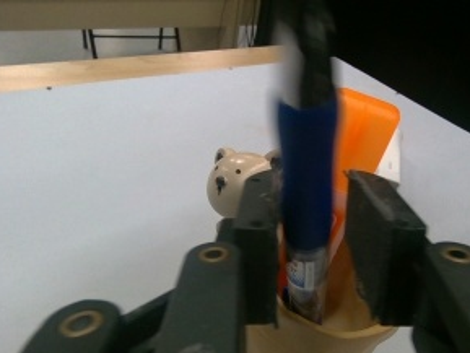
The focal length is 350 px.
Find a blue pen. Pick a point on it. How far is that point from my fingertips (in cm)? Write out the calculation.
Where the fingertips would meet: pixel (307, 201), depth ≈ 11.2 cm
Blue pen: pixel (308, 103), depth ≈ 7.2 cm
Forward = object depth − fingertip depth = 7.2 − 11.2 = -4.0 cm
Right of the fingertips ≈ -0.3 cm
Down from the fingertips ≈ -2.1 cm
Distance = √(forward² + right² + down²) = √((-4.0)² + (-0.3)² + (-2.1)²) = 4.5 cm
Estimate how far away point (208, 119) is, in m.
0.34
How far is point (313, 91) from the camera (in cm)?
7.1
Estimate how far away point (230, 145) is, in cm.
31.0
